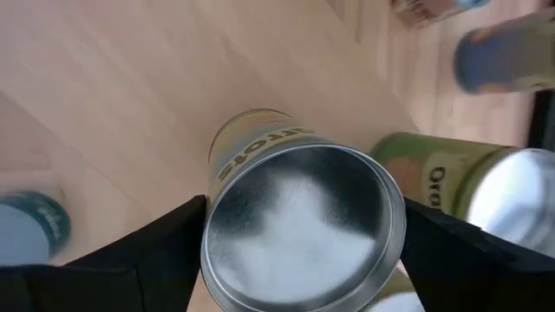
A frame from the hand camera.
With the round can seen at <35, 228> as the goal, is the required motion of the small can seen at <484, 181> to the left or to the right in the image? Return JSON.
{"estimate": "left"}
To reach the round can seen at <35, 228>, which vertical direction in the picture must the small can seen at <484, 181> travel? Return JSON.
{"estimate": "down"}
